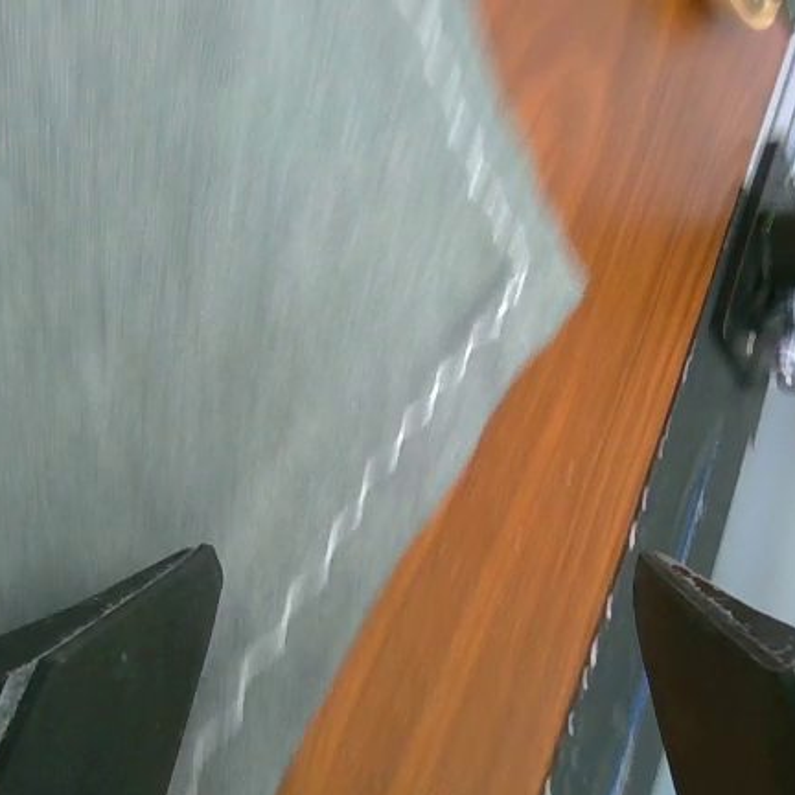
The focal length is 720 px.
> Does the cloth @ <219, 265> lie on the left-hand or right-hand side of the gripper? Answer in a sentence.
To reach the cloth @ <219, 265>, the hand has to go left.
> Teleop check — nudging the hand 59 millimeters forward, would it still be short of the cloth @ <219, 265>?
Yes
